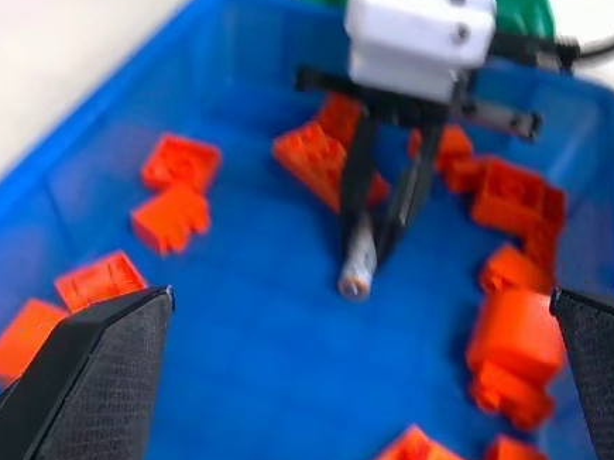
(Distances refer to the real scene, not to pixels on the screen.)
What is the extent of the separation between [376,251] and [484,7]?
0.11 meters

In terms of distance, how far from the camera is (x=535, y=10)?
1.286ft

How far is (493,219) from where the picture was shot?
0.28 m

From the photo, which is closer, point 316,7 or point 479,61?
point 479,61

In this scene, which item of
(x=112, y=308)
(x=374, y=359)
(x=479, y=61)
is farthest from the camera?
(x=374, y=359)

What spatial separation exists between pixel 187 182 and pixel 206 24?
0.10 metres

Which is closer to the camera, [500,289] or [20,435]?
[20,435]

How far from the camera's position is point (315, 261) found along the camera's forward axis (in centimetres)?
26.3

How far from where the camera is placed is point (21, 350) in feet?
0.66

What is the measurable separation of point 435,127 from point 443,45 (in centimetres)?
8.0

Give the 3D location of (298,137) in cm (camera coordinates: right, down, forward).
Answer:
(-0.4, -4.9, 29.7)

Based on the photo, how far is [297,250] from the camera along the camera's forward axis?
0.872 feet

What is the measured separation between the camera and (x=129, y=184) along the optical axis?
268 millimetres

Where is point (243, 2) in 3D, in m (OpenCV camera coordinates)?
(-0.036, -0.129, 0.320)

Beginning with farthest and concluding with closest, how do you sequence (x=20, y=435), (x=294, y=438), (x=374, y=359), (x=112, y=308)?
(x=374, y=359)
(x=294, y=438)
(x=112, y=308)
(x=20, y=435)

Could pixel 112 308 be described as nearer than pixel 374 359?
Yes

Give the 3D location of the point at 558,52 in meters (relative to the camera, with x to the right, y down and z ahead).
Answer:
(0.103, -0.073, 0.229)

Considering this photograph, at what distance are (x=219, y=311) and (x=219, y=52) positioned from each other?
0.17 m

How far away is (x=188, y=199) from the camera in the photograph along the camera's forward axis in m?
0.26

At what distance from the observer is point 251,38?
332 mm

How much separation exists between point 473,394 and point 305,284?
0.09 metres

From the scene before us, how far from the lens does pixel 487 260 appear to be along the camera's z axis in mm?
276

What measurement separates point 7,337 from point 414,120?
0.19m
